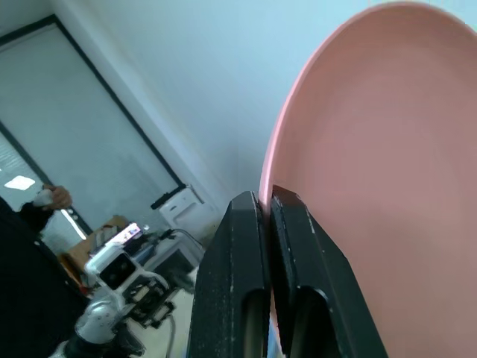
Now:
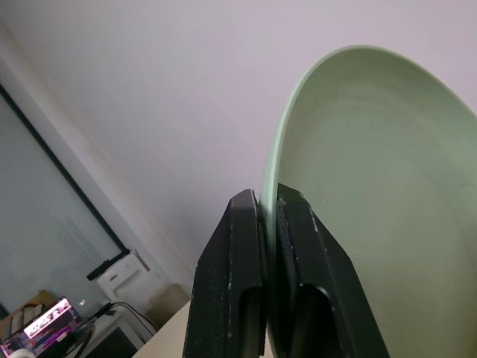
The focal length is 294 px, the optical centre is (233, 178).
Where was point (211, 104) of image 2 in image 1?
[261, 49]
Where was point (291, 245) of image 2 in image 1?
on the gripper
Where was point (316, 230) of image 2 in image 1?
on the gripper
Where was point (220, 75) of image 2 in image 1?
[271, 18]
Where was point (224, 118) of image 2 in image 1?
[274, 62]
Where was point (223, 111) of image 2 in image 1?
[272, 56]
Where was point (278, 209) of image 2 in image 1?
on the gripper
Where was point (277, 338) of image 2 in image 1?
on the gripper
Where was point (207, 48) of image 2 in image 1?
out of view
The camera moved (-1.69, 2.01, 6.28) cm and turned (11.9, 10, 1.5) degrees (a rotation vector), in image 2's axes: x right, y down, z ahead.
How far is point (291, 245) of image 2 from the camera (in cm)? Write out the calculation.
Match in image 1: it moves with the camera, so can't triangulate
Depth by eye ≈ 6.7 cm
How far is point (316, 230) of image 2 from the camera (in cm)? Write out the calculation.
Match in image 1: it moves with the camera, so can't triangulate
Depth by eye ≈ 7.0 cm
